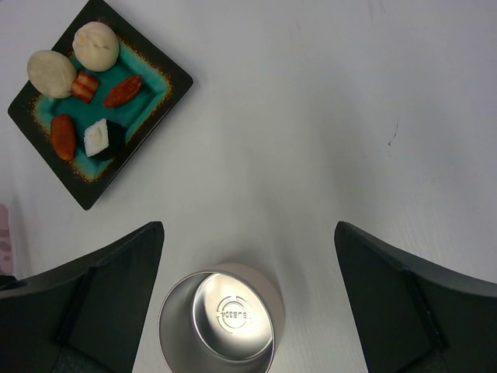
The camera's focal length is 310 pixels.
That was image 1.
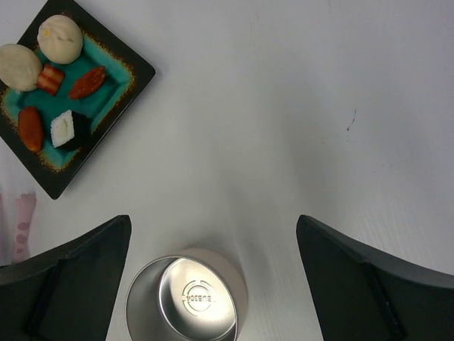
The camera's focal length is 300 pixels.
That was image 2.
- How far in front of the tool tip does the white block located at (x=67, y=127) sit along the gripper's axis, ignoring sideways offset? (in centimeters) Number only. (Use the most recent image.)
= 20.1
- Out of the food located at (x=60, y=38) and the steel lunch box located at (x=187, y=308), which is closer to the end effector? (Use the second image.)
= steel lunch box
